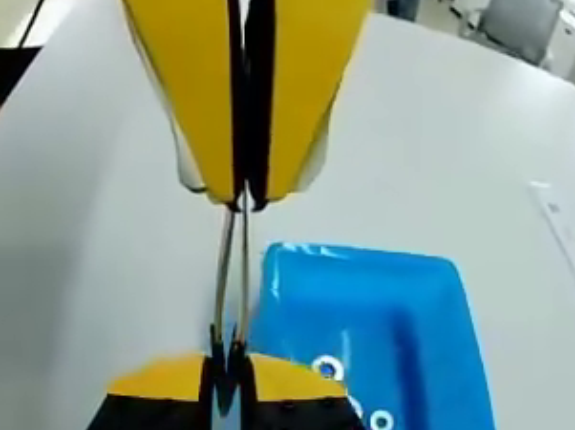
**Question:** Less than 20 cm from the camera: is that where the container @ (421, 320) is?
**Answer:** No.

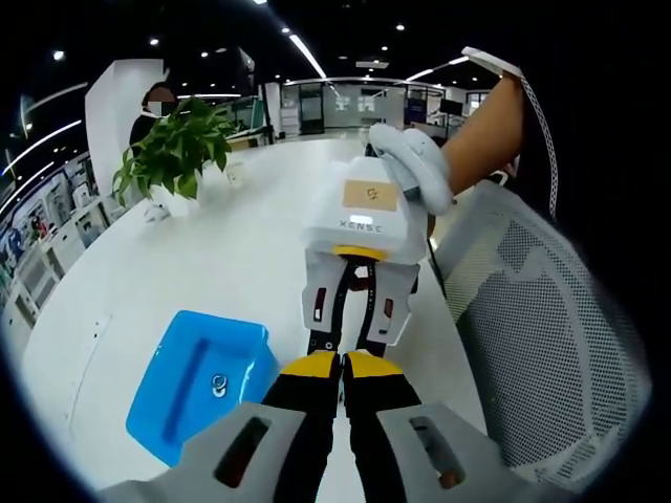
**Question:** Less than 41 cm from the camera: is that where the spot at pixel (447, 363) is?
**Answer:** Yes.

